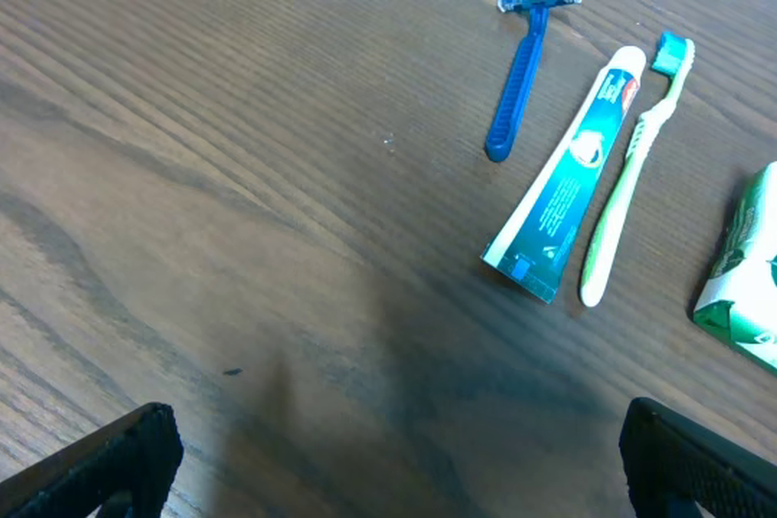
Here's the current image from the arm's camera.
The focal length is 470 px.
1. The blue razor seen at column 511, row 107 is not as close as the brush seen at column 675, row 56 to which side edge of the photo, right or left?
right
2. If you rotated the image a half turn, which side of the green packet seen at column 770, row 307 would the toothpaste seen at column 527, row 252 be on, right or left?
right
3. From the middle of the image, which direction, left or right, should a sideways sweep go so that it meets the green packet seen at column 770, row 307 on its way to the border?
right
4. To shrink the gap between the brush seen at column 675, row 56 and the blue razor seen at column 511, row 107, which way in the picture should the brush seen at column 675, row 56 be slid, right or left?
left
